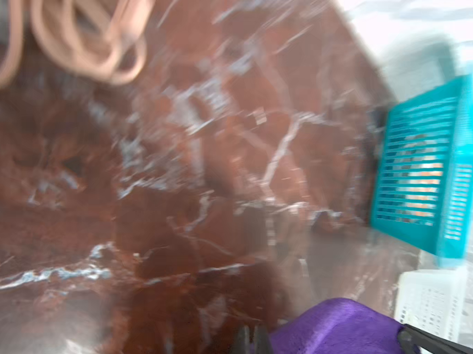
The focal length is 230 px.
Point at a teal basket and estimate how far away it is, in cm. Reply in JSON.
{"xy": [429, 163], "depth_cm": 31.8}
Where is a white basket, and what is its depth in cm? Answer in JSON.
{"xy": [432, 291], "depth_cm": 49.6}
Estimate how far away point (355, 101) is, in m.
0.316
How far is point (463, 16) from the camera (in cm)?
29.7
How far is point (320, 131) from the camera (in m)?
0.269
